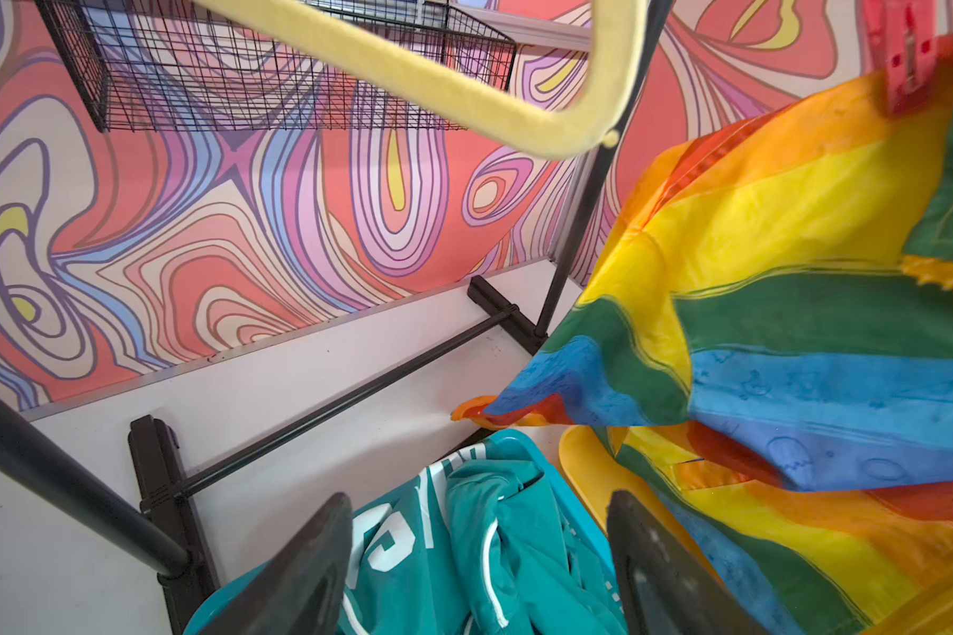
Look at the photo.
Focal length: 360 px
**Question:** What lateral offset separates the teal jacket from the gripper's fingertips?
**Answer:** left: 0.6 cm

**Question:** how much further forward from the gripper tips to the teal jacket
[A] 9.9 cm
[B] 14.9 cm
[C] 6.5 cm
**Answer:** A

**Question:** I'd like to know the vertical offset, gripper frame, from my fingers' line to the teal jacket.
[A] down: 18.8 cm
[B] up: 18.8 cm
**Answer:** A

